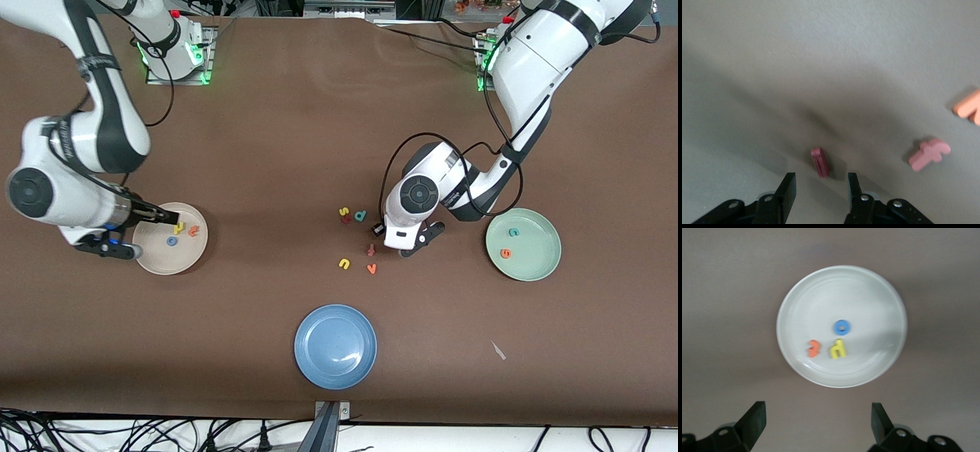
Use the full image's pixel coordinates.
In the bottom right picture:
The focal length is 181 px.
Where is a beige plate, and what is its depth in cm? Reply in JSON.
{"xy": [886, 298], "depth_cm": 26.9}
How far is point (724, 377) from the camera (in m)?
0.344
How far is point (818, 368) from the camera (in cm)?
32.2
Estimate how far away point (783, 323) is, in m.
0.279
